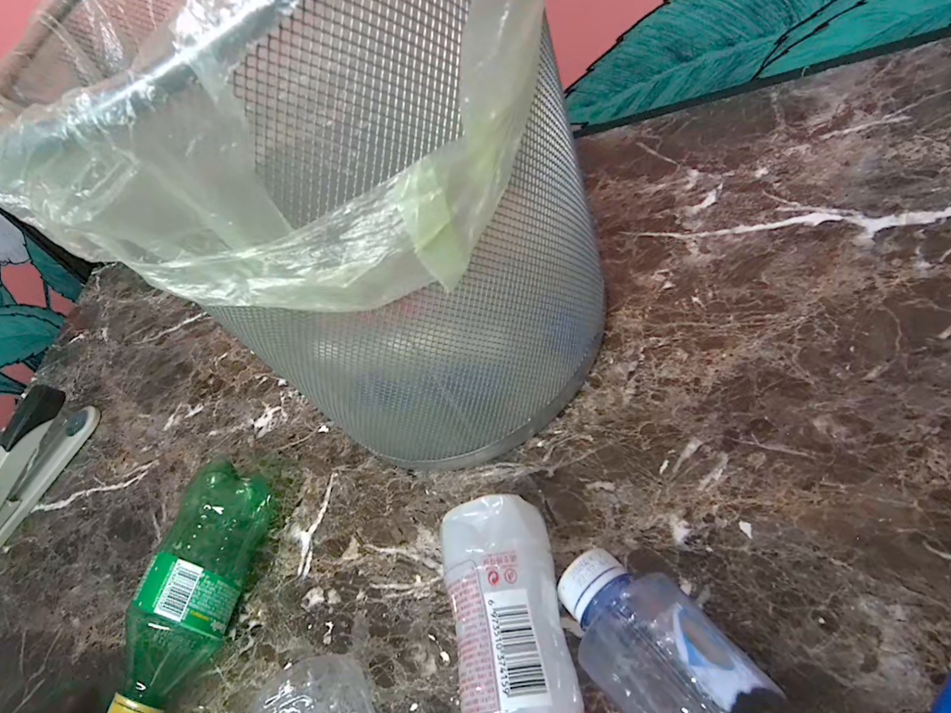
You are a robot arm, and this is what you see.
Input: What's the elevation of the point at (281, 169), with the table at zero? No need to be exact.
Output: 237 mm
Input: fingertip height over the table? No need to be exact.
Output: 240 mm
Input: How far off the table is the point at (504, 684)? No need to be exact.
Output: 57 mm
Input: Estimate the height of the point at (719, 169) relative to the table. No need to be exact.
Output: 0 mm
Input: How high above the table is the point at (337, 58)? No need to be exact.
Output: 257 mm
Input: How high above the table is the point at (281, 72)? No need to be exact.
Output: 264 mm
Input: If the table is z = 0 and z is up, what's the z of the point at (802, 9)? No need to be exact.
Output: 21 mm
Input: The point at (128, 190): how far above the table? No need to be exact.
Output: 260 mm
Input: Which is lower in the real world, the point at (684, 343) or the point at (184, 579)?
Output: The point at (684, 343)
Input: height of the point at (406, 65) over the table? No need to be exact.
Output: 242 mm
